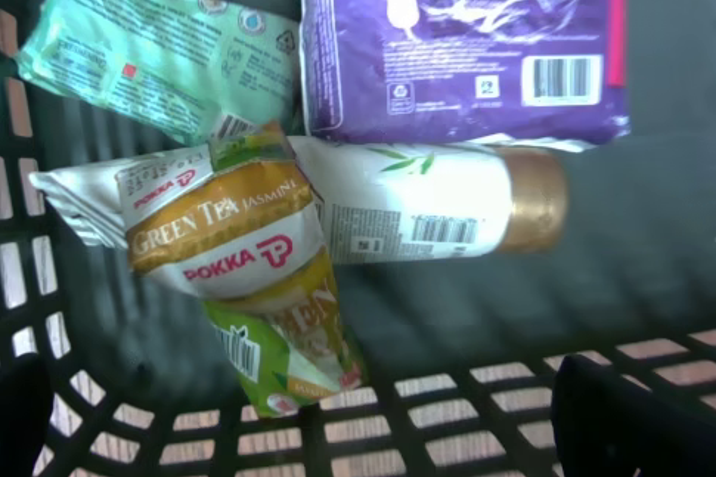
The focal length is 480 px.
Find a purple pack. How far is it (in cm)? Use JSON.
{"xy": [464, 43], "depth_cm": 18.0}
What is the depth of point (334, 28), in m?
0.179
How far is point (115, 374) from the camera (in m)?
0.235
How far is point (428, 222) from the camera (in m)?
0.199
